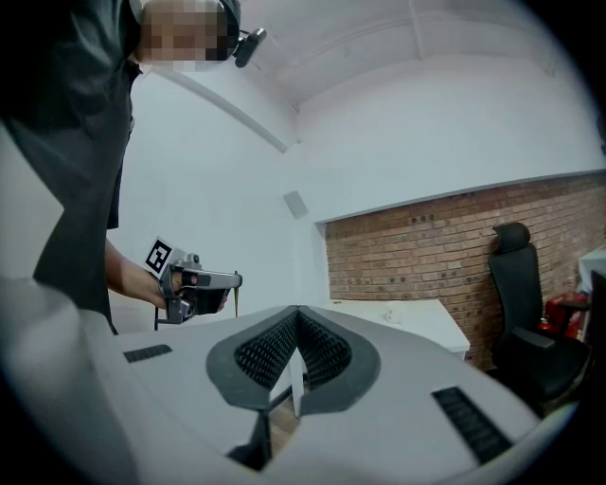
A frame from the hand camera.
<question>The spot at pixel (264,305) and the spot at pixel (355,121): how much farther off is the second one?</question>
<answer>About 211 mm.</answer>
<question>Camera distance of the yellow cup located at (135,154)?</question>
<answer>I can't tell, because I don't see any yellow cup.</answer>
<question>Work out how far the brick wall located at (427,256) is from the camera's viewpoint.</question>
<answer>792 mm from the camera.</answer>
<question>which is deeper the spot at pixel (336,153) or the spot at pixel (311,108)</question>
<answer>Farther: the spot at pixel (311,108)</answer>
